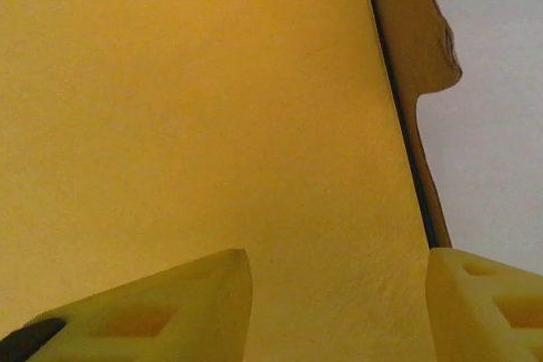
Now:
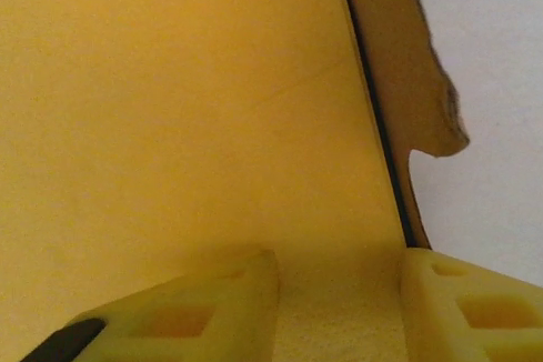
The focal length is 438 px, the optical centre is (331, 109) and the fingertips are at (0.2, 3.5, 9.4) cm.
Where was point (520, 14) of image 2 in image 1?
[512, 1]
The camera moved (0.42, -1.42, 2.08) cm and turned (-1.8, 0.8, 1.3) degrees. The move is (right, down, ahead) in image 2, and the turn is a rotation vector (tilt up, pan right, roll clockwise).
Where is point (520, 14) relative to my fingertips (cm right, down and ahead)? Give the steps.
Match in image 1: (512, 1)
Lens distortion: small
With the camera's turn undone = (512, 1) rotated by (1.8, -0.8, -1.3) degrees = (504, -17)
Shift in y = -17 - 14 = -31 px
Pixels from centre = -17 - 109 = -126 px
Depth = (focal length · move down - pixels from centre · move ahead) / shift = (438 · (-1.42) - (-126) · 2.08) / (-31) = (-621.96 - (-262.08)) / (-31) = -359.88 / (-31) = 11.6 cm
Right of the camera = (x - centre x) · depth / focal length = (520 - 331) · 11.6 / 438 = 5.0 cm
Down from the camera = (y - centre y) · depth / focal length = (14 - 109) · 11.6 / 438 = -2.5 cm
From the fingertips = (right, down, depth) - fingertips = (5.0, -2.5, 11.6) - (0.2, 3.5, 9.4) = (4.8, -6.0, 2.2) cm
Between the fingers? no
